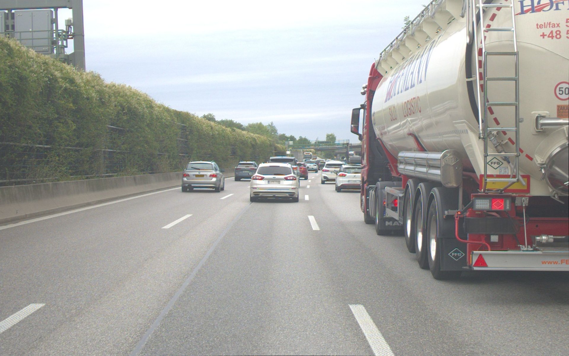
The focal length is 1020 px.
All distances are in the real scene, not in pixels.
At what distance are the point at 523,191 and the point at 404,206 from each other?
8104mm

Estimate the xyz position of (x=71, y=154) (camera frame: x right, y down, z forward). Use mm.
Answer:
(-6966, -654, 33464)

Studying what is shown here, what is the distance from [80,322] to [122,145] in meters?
34.3

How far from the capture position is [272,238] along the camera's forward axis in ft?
65.5

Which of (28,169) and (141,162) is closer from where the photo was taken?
(28,169)

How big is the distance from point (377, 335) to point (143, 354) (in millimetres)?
2128

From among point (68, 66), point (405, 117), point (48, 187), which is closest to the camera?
point (405, 117)

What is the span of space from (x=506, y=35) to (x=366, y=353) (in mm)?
3350

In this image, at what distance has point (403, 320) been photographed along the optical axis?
9.88 m

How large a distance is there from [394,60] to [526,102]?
450 inches

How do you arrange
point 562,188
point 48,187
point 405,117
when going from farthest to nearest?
point 48,187
point 405,117
point 562,188

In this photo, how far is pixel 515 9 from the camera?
385 inches

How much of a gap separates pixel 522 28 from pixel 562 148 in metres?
1.23

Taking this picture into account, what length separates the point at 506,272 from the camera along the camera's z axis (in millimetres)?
9721

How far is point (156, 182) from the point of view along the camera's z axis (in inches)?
1911

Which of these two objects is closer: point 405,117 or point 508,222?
point 508,222

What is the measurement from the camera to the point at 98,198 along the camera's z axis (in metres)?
33.9

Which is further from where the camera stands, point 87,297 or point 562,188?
point 87,297

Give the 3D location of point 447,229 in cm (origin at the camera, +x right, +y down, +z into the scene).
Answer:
(207, 69, 1279)

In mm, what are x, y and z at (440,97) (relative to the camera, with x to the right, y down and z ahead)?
(2050, -989, 13187)

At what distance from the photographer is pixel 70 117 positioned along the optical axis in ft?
110

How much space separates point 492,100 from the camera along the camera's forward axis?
33.6 ft

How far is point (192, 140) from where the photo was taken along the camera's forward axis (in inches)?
2676
